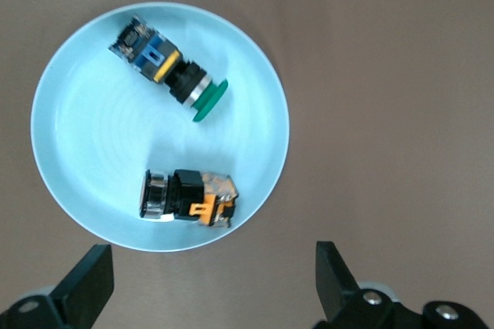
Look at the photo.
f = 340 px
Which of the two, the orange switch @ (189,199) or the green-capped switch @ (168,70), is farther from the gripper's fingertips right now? green-capped switch
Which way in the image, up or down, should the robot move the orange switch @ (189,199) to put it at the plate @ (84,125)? up
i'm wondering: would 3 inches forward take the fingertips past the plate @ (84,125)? no
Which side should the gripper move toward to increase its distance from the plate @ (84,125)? right
